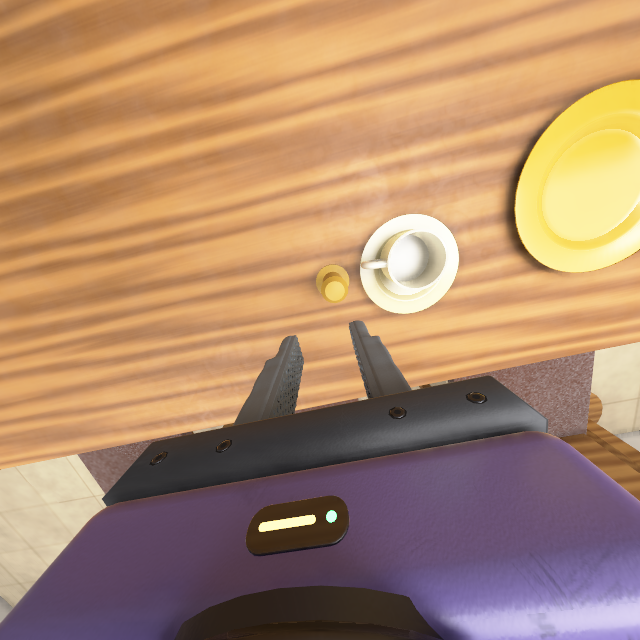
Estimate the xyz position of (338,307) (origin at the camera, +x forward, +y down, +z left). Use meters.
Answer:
(0.443, -0.024, -0.035)

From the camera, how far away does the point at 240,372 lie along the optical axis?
1.603ft

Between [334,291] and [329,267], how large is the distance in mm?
98

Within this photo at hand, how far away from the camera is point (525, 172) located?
0.357 metres

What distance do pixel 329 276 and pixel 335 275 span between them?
0.010m

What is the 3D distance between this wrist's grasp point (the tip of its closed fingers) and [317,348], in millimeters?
287

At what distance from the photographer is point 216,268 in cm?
42.5

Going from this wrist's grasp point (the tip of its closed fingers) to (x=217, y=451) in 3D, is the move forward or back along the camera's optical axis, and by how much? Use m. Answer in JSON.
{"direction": "back", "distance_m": 0.118}

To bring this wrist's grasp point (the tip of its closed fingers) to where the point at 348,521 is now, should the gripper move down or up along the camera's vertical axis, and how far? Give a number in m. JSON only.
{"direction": "down", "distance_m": 0.017}

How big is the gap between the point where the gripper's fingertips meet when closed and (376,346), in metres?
0.062

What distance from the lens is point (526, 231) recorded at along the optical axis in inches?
15.04

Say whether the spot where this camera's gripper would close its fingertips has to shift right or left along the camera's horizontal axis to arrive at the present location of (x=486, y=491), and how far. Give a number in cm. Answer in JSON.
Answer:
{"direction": "right", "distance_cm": 2.4}

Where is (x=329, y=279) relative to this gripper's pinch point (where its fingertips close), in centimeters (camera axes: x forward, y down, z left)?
(14.9, -7.5, -0.9)

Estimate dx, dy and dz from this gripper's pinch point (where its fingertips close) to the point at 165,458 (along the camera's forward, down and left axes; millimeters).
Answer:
(-115, 23, 50)

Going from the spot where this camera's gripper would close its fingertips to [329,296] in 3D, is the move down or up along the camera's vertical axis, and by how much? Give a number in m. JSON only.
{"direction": "up", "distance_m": 0.051}

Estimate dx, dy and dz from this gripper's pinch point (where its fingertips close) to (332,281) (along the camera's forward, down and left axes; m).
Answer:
(0.145, -0.071, -0.013)

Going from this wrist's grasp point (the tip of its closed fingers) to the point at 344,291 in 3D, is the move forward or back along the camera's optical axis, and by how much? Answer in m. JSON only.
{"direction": "forward", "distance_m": 0.148}

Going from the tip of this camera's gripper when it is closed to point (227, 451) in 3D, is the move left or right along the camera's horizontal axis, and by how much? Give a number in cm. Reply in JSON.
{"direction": "left", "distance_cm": 3.0}

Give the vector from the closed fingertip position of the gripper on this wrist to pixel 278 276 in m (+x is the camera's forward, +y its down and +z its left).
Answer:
(0.243, -0.097, 0.080)
